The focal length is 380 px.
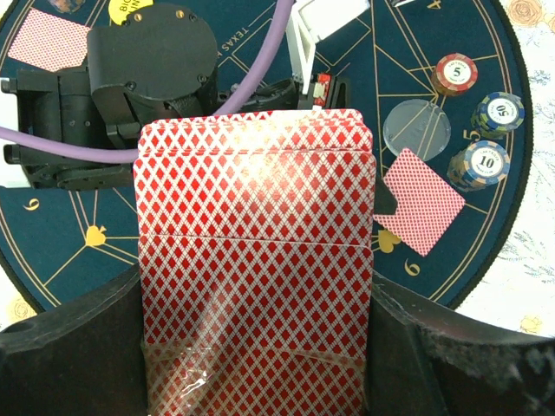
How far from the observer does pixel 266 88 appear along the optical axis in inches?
10.71

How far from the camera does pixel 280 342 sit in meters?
0.100

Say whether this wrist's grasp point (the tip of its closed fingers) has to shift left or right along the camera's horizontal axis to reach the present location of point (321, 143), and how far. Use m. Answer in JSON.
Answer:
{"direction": "right", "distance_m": 0.022}

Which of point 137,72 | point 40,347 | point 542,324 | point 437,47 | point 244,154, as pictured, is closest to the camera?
point 40,347

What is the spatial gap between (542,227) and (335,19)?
289 mm

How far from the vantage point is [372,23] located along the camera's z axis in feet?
1.341

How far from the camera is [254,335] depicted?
0.329 feet

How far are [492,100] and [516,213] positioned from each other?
0.110 meters

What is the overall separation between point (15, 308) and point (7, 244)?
6.5 centimetres

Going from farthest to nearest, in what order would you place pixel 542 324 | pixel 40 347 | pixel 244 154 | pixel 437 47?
pixel 437 47 > pixel 542 324 > pixel 244 154 > pixel 40 347

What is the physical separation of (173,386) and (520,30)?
1.579 feet

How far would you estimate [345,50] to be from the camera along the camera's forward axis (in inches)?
15.88

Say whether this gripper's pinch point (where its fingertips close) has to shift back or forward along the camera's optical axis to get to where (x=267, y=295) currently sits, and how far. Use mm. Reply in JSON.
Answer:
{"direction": "back", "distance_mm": 50}

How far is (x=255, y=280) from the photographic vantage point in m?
0.098

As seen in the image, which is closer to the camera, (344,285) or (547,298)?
(344,285)

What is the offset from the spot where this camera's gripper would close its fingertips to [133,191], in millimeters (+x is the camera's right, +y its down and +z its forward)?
(-138, -37, 227)

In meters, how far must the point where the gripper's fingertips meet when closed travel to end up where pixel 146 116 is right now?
0.113

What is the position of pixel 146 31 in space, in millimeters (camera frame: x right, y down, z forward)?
(-68, -91, 190)

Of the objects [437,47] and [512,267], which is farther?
[437,47]

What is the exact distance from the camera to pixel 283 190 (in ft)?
0.312

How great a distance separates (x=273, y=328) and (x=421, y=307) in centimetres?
3.7

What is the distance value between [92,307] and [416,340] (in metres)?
0.071

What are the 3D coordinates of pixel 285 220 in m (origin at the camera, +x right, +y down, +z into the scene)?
(0.002, 0.003, 0.096)

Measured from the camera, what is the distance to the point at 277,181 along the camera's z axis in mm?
95

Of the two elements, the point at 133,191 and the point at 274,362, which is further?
the point at 133,191

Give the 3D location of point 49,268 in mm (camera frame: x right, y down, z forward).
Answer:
(-230, 61, 361)

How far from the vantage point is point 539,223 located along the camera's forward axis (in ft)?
1.229
